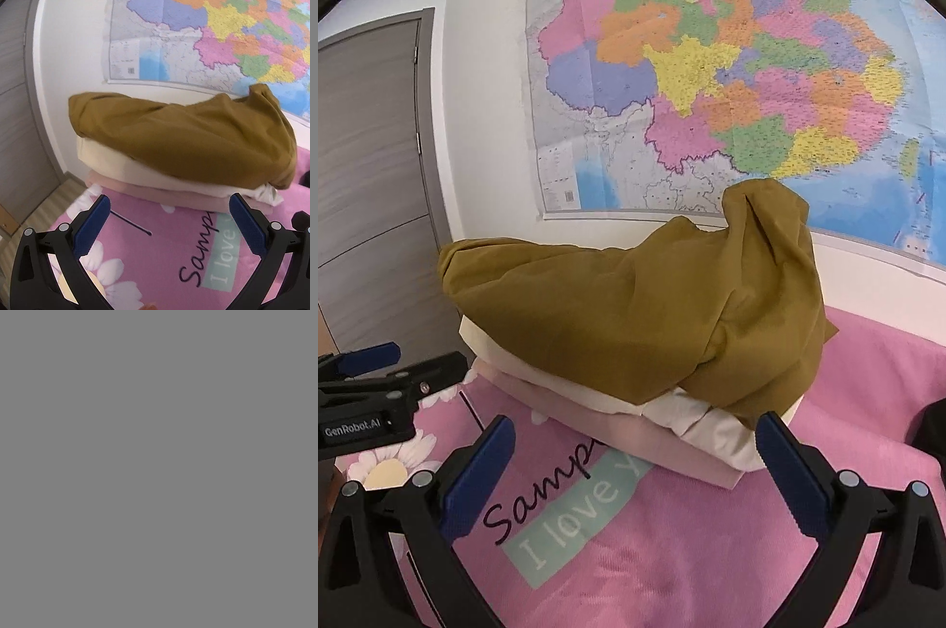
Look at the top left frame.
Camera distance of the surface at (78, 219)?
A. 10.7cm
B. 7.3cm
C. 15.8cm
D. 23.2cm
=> B
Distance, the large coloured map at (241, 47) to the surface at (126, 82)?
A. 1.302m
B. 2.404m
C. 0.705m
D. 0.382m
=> D
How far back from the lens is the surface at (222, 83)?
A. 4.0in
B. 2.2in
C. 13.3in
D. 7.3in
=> C
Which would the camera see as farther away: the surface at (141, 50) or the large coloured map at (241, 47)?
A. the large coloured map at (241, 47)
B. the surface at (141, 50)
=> B
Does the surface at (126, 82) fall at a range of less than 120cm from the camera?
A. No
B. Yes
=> B
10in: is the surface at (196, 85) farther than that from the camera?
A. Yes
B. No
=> A
